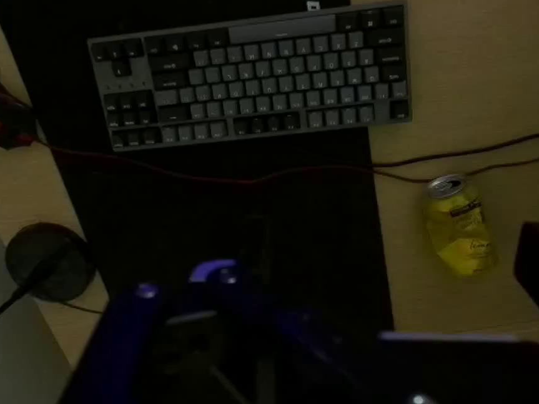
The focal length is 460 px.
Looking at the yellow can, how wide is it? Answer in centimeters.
7.1 cm
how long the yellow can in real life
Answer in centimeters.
12.8 cm
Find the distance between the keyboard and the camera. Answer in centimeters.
53.1 cm
